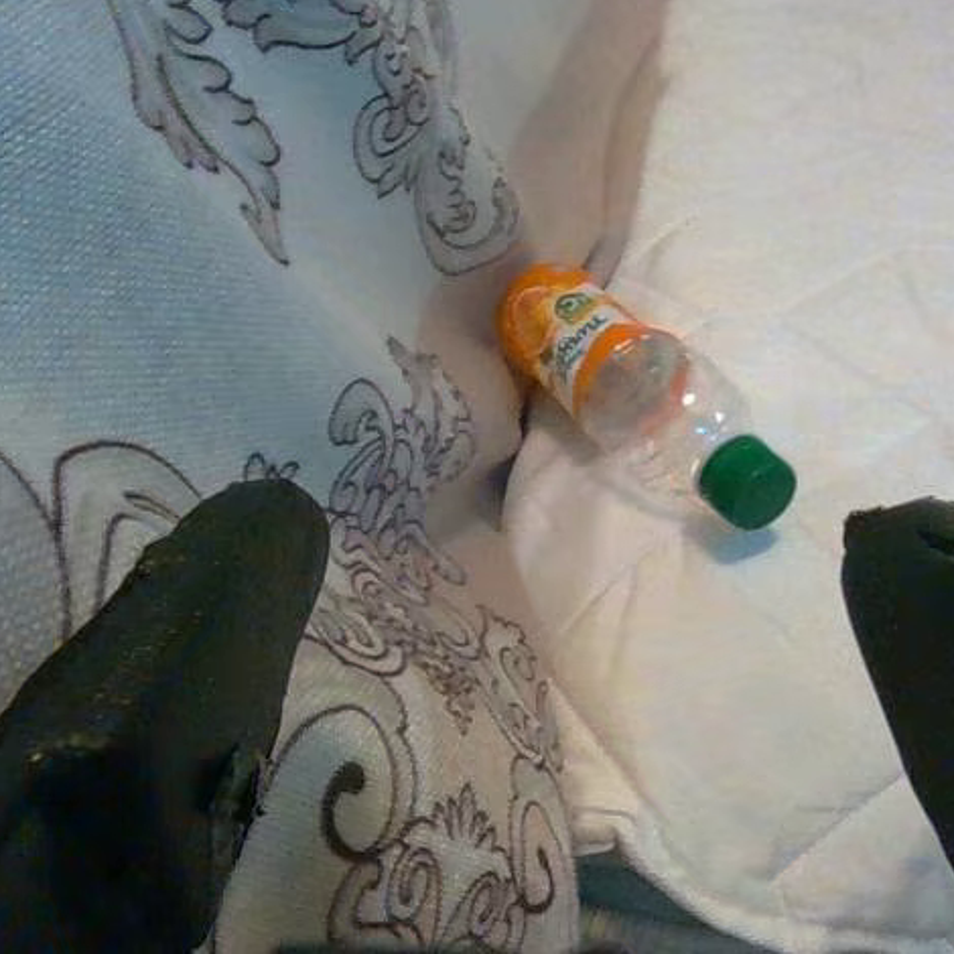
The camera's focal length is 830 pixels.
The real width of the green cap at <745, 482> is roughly 1.3 inches.
